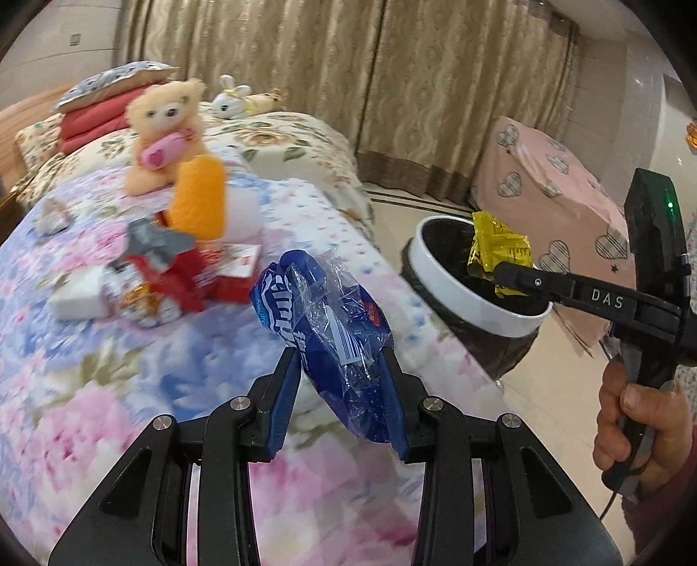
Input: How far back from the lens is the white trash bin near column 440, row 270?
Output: 249 millimeters.
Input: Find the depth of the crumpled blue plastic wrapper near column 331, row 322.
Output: 113 millimeters.
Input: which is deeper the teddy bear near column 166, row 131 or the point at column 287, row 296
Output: The teddy bear near column 166, row 131.
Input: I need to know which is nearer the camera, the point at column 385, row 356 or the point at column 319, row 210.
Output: The point at column 385, row 356.
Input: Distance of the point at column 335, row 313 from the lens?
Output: 116 millimeters.
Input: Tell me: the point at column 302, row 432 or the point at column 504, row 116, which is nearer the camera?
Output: The point at column 302, row 432.
